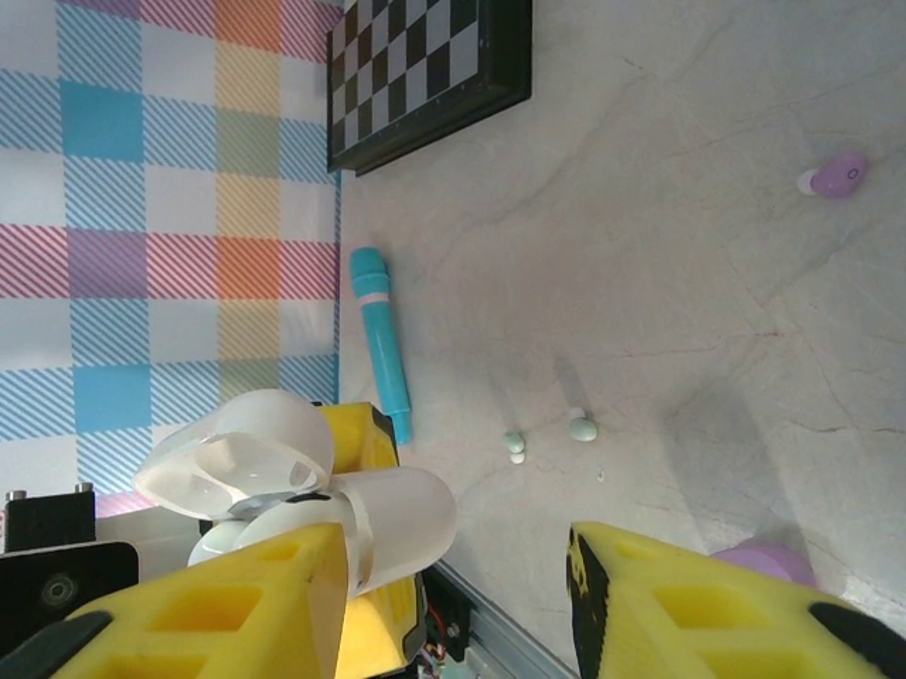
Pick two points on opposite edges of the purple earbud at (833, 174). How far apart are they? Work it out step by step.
Real size ~ 1.7 cm
Opposite edges: (827, 163), (844, 195)
Size in pixels = sqrt((844 - 827)**2 + (195 - 163)**2) = 36 px
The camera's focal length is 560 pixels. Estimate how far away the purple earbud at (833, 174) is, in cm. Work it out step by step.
Distance from the camera = focal length * real size / size in pixels = 560 * 1.7 / 36 = 26.4 cm
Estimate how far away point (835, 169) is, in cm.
25.3
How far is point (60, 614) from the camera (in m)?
0.15
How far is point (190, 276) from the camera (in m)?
0.76
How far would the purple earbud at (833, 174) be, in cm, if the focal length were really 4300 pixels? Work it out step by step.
Distance from the camera = focal length * real size / size in pixels = 4300 * 1.7 / 36 = 203.1 cm
